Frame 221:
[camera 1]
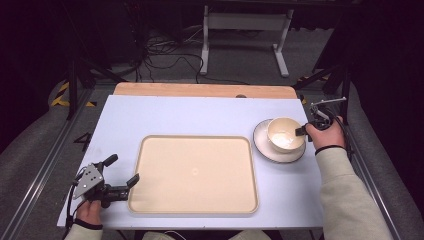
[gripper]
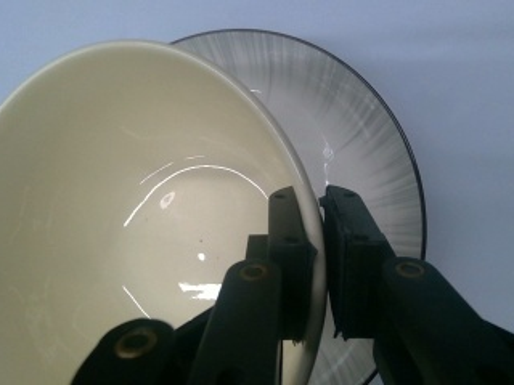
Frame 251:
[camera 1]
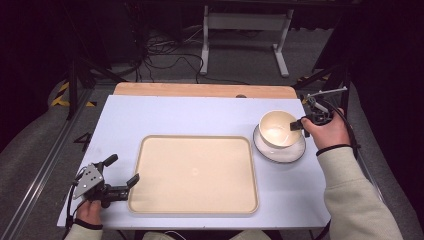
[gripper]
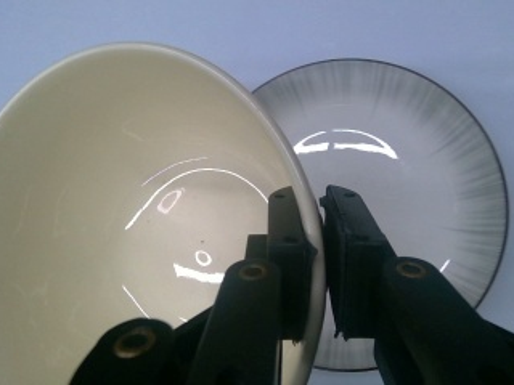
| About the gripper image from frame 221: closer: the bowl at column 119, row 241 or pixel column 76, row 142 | pixel column 76, row 142 |
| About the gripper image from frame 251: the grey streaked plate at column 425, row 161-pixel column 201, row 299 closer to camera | pixel column 201, row 299 |
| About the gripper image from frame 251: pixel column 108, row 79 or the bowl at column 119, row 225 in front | pixel column 108, row 79 |
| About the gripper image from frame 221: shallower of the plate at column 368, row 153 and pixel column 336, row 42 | the plate at column 368, row 153 |
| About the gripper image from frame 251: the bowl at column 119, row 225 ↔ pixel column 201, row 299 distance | 0.053 metres |
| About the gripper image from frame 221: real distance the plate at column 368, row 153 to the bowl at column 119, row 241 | 0.127 metres |
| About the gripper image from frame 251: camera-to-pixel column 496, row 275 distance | 0.196 metres |
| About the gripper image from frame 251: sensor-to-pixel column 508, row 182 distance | 0.202 metres |
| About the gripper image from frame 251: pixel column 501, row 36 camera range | 0.212 metres |
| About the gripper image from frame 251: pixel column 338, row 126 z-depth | 0.228 metres |
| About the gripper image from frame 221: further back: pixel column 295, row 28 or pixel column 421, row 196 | pixel column 295, row 28 |
